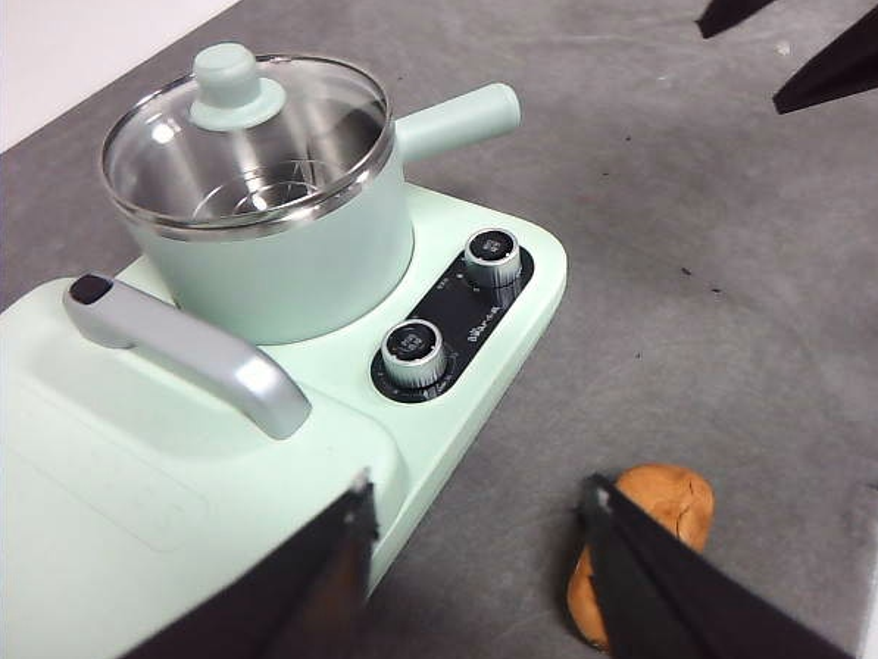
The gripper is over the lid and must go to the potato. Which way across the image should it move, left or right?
right
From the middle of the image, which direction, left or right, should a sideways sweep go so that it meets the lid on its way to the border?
left
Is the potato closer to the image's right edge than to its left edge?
yes
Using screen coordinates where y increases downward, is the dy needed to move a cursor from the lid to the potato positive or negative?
positive
